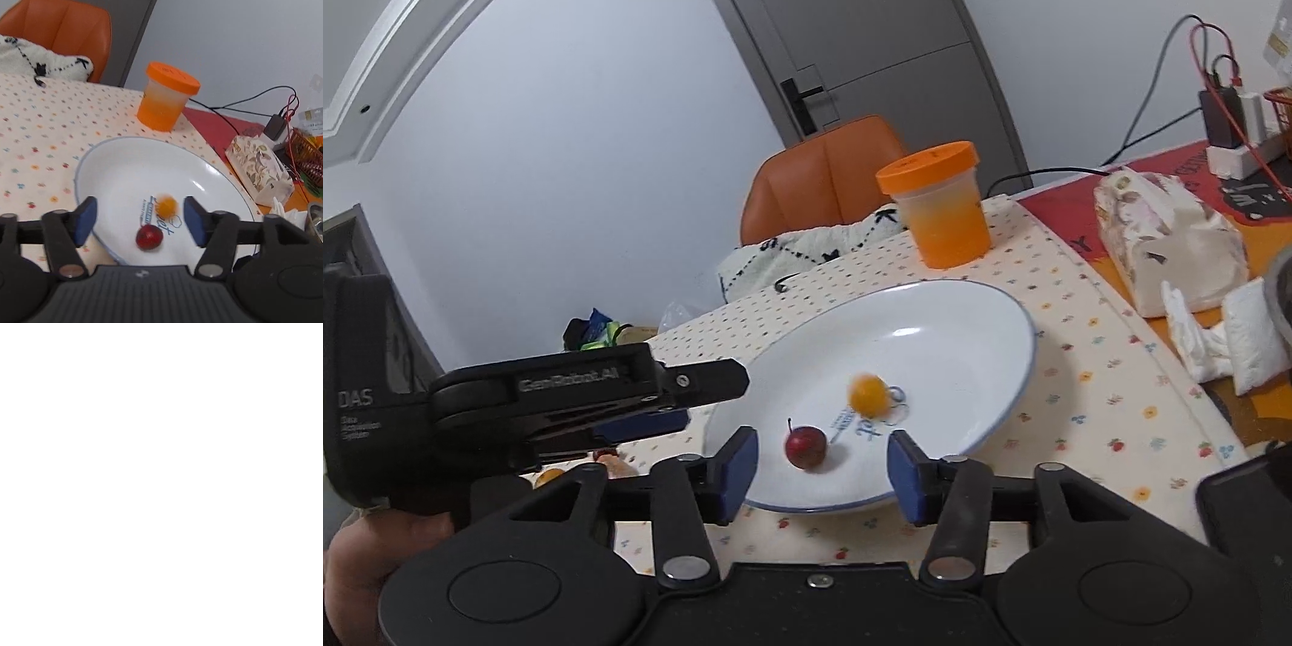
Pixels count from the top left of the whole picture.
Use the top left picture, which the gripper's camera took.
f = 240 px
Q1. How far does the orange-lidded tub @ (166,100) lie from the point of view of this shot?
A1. 404 mm

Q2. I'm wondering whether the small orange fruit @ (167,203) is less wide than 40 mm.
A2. yes

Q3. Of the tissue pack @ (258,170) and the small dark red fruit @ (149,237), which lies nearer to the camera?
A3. the small dark red fruit

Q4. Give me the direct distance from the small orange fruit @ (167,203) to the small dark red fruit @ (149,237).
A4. 57 mm

